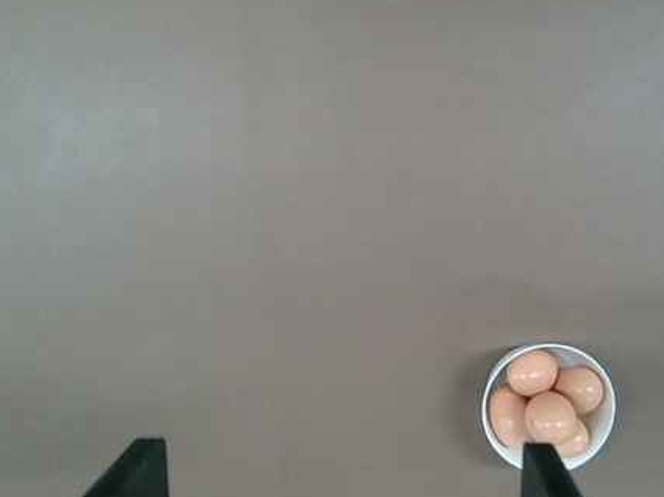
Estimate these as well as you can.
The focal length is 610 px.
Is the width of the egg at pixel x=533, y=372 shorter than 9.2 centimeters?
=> yes
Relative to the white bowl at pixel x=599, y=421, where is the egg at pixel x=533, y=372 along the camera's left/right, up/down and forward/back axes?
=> left: 6 centimeters, up: 5 centimeters, back: 2 centimeters
